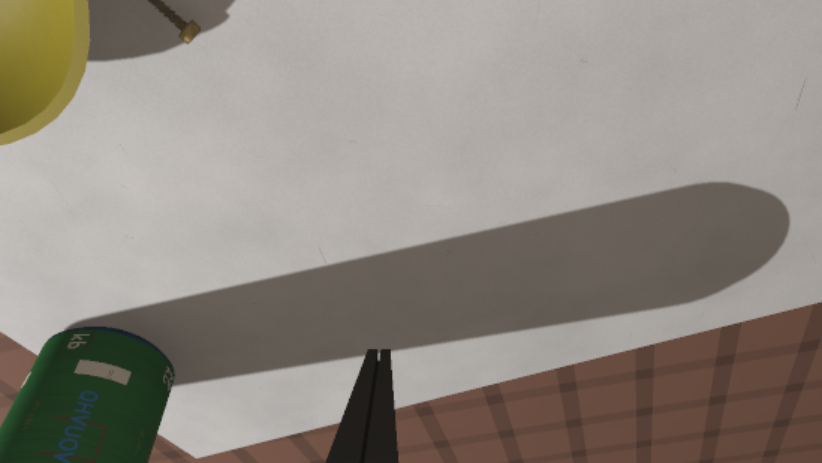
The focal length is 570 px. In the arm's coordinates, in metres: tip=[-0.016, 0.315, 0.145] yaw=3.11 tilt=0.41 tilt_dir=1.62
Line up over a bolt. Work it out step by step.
Bolt: pixel (174, 18)
Spot straight below the gripper: (384, 160)
Gap right in the picture ~ -0.049 m
Gap up in the picture ~ 0.046 m
Picture right, in the arm's axes = (cos(yaw), sin(yaw)) = (cos(3.11), sin(3.11)) = (-1.000, 0.032)
Picture up, in the arm's axes = (-sin(yaw), cos(yaw)) = (-0.032, -1.000)
Move = gap right * picture right + gap up * picture up = -0.049 * (-1.000, 0.032) + 0.046 * (-0.032, -1.000) = (0.048, -0.048) m
Goal = tip + move = (-0.016, 0.315) + (0.048, -0.048) = (0.032, 0.267) m
Length of the move = sqrt(0.048**2 + (-0.048)**2) = 0.068 m
Lined up before the move (within 0.02 m)? 0.068 >= 0.02, so no
